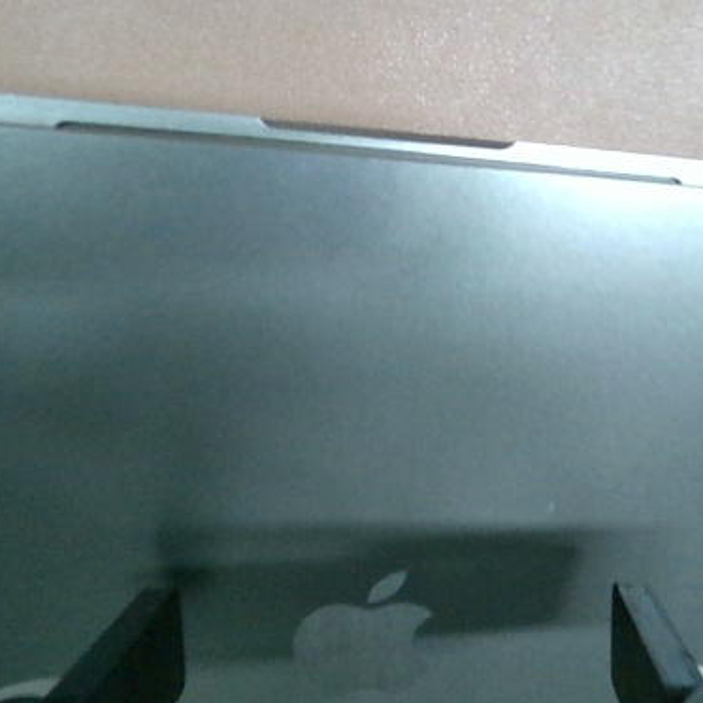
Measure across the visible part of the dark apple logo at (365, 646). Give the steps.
Actual size ≈ 3.1 cm
Edge pixels: (307, 674), (428, 617)
Size in pixels = √((428 − 307)² + (674 − 617)²) = 134 px
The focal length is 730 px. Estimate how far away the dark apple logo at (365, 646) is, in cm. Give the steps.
Depth = focal length × actual size ÷ size in pixels = 730 × 3.1 ÷ 134 = 16.9 cm
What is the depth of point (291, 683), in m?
0.167
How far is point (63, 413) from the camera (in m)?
0.139
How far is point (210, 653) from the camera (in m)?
0.161
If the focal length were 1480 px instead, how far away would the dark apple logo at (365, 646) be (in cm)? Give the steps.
Depth = focal length × actual size ÷ size in pixels = 1480 × 3.1 ÷ 134 = 34.2 cm
